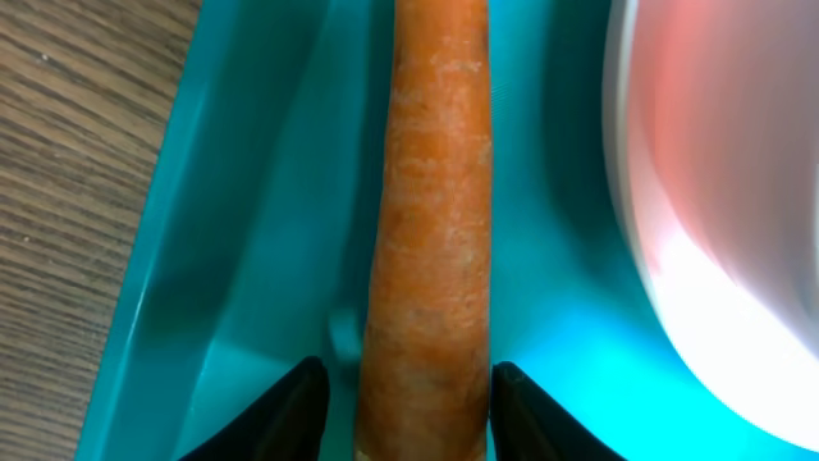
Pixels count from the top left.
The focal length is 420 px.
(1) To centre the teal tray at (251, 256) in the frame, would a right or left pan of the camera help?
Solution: Left.
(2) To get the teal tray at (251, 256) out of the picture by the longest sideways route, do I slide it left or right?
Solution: Right.
